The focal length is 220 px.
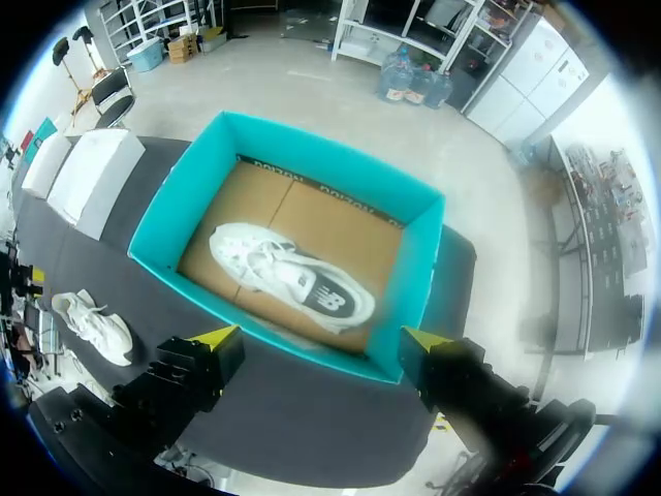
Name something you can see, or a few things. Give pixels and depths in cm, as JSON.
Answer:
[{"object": "box", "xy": [170, 197], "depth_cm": 27.6}]

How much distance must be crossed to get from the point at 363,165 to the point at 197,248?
0.336 metres

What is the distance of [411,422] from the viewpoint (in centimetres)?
33.6

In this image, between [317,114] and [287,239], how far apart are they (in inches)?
60.45

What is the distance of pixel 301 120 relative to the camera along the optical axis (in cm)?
145.0

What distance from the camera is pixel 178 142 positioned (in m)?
0.444

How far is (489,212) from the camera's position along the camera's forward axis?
1451 millimetres

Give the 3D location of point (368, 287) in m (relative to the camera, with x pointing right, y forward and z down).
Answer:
(0.084, 0.401, 0.072)

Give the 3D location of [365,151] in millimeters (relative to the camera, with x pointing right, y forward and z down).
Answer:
(296, 1431, -699)

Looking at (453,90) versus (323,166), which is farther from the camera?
(453,90)

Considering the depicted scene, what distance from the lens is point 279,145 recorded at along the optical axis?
0.348 meters

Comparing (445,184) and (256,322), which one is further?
(445,184)

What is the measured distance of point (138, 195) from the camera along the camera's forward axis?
391 mm

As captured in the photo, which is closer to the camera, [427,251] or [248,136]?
[427,251]

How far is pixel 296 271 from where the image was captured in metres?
0.310

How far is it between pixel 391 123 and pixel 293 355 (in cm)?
185.3

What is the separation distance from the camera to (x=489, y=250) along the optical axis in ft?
4.421

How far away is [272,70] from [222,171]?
2.091 meters
